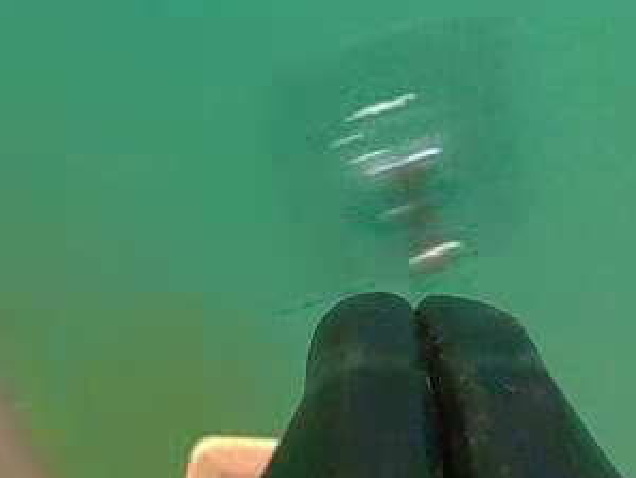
In camera coordinates, the hooks @ 405,161 has a depth of 8 in.
From the lens, point 97,18 is about 7 in away.
In this image, the depth of point 320,226 is roughly 8 in.
Point 251,106 sits 7 in from the camera.
